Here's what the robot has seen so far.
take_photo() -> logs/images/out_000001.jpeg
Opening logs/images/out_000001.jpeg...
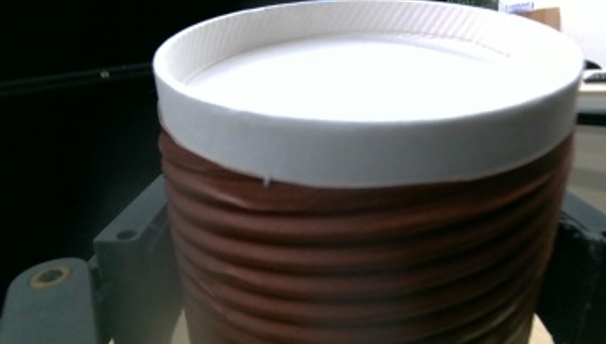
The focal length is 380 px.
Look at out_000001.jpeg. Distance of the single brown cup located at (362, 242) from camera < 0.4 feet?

yes

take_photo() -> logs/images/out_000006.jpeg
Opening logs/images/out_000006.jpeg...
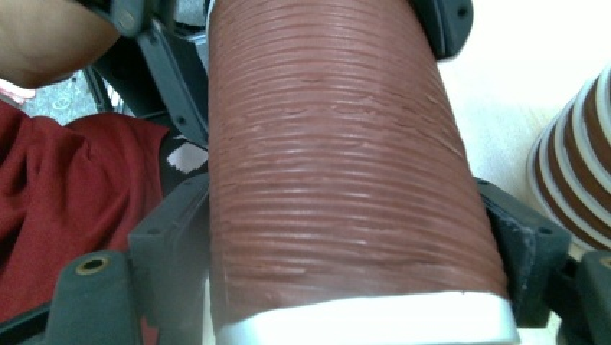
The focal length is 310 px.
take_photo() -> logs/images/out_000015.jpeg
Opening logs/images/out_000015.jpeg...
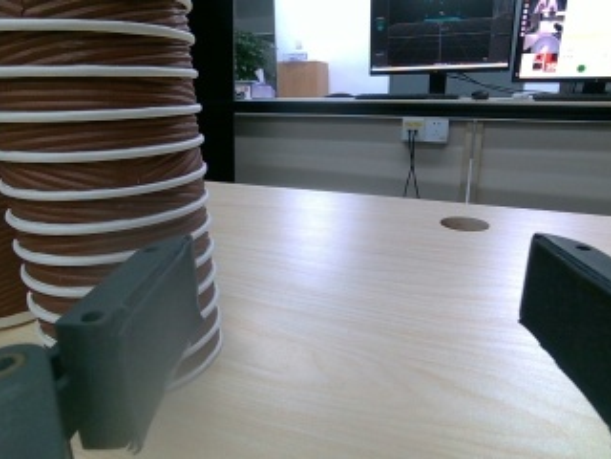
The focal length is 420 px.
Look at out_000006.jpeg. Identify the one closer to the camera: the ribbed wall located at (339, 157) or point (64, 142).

the ribbed wall located at (339, 157)

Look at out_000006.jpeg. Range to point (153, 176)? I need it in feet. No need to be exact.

1 foot

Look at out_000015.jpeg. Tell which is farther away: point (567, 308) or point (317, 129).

point (317, 129)

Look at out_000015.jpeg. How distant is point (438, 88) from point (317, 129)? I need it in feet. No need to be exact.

2 feet

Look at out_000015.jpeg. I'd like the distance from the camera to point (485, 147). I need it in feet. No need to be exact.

5 feet

